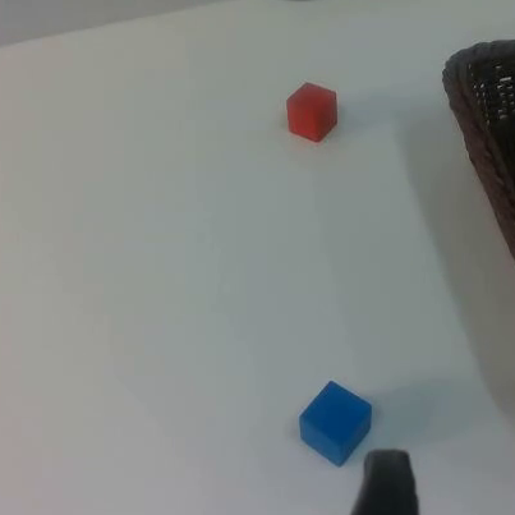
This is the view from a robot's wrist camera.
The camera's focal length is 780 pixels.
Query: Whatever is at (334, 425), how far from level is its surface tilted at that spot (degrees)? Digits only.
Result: 4
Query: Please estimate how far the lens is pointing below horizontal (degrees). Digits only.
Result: 48
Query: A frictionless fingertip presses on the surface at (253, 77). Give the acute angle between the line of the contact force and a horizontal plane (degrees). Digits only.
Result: 90
